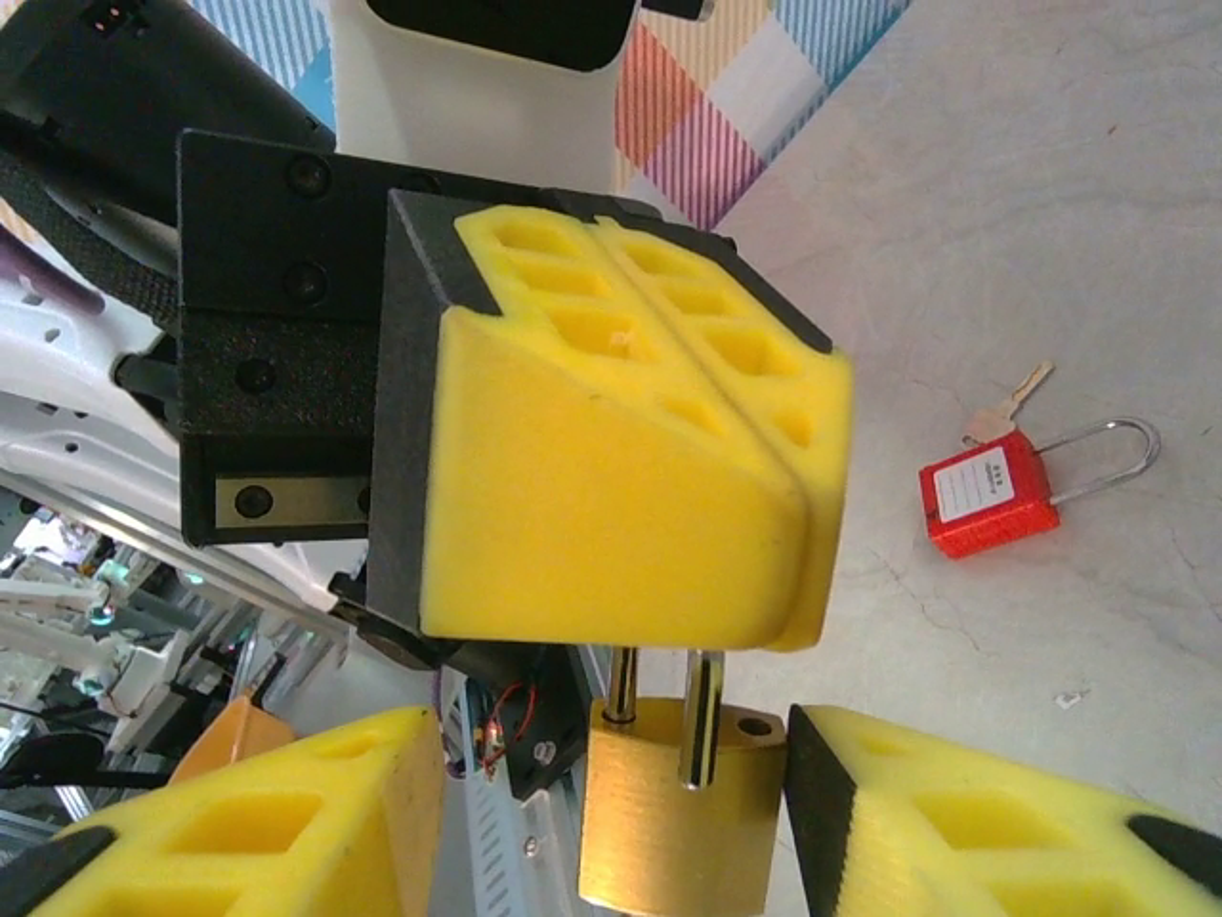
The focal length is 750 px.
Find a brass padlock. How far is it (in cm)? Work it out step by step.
Pixel: (676, 835)
Endpoints: (586, 777), (780, 792)
Size in the image = sqrt((780 - 586)^2 + (792 - 777)^2) = 195 px
Real size ≈ 2.4 cm
Distance = focal length * real size / size in the image = 750 * 2.4 / 195 = 9.2 cm
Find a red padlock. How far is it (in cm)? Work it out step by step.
Pixel: (986, 497)
Endpoints: (1030, 441), (1057, 525)
Size in the image = sqrt((1057 - 1030)^2 + (525 - 441)^2) = 88 px
Real size ≈ 3.6 cm
Distance = focal length * real size / size in the image = 750 * 3.6 / 88 = 30.7 cm
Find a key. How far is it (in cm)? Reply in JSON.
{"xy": [990, 425], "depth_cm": 34.2}
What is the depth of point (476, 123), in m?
0.130
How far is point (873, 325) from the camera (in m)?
0.442
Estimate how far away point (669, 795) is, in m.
0.088
